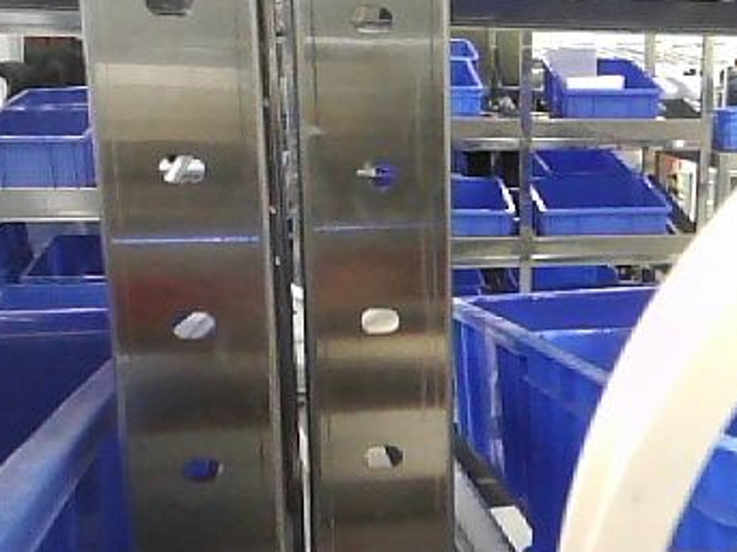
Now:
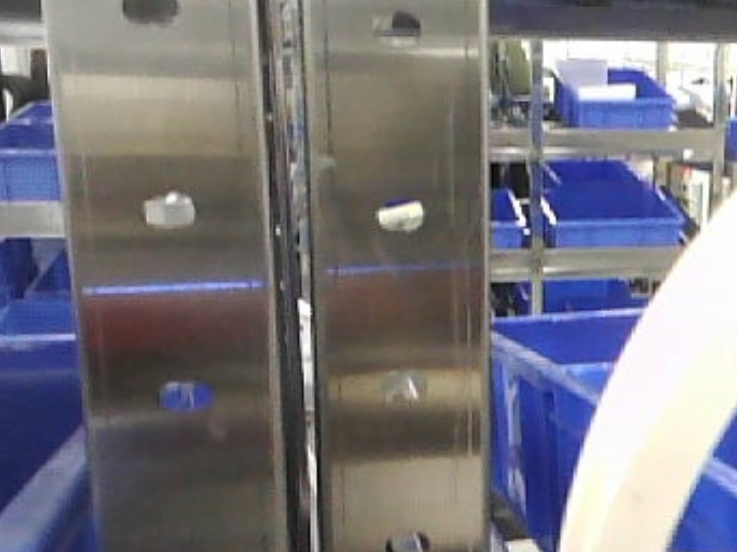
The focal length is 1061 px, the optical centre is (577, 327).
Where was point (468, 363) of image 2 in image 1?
[435, 311]
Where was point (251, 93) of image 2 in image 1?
[251, 79]
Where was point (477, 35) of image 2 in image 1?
[440, 25]
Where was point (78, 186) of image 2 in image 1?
[109, 155]
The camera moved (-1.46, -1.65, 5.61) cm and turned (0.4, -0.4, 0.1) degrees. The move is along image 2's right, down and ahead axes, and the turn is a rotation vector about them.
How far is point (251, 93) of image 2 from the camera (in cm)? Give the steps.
In image 1: (251, 79)
Lens distortion: small
With the camera's turn undone = (251, 79) rotated by (-0.4, 0.4, -0.1) degrees = (259, 88)
Parallax in x = 259 − 251 = 8 px, too small to triangulate
Estimated depth ≈ 26.7 cm
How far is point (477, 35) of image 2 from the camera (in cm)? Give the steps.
In image 1: (440, 25)
Lens distortion: small
With the camera's turn undone = (440, 25) rotated by (-0.4, 0.4, -0.1) degrees = (447, 33)
Parallax in x = 447 − 477 = -30 px
Pixels from centre = 447 − 577 = -130 px
Depth = (focal length × move right − pixels from centre × move ahead) ÷ parallax = (1061 × (-1.46) − (-130) × 5.61) ÷ (-30) = (-1549.06 − (-729.3)) ÷ (-30) = -819.76 ÷ (-30) = 27.3 cm
